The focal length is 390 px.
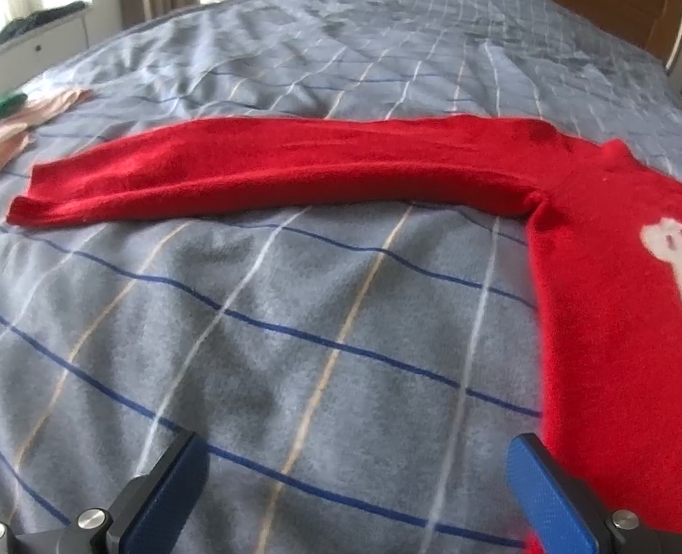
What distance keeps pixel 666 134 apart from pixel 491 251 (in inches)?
23.09

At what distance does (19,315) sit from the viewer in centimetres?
13.5

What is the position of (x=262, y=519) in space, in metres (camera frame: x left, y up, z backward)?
(0.024, -0.070, -0.098)

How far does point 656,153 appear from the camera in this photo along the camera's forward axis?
1.186 ft

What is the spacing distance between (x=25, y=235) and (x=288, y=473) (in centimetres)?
19.7

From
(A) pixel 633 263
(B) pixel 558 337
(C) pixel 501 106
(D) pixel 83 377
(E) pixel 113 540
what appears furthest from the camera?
(C) pixel 501 106

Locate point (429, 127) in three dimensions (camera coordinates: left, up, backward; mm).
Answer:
(-65, 114, -276)

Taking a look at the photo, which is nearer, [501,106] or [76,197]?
[76,197]

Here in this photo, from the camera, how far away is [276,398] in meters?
0.123

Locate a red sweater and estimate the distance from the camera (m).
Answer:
[672,301], 0.166 m

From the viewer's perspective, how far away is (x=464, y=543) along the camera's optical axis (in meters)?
0.094

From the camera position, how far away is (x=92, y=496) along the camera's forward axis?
0.312 feet

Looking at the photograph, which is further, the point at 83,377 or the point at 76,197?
the point at 76,197

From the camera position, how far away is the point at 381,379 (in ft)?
0.424

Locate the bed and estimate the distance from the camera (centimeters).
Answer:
(295, 352), 13.4 centimeters

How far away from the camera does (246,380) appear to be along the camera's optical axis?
0.126 metres

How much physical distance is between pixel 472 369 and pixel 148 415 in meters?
0.116

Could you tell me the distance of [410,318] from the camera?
0.487 ft

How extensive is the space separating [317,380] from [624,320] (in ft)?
0.479
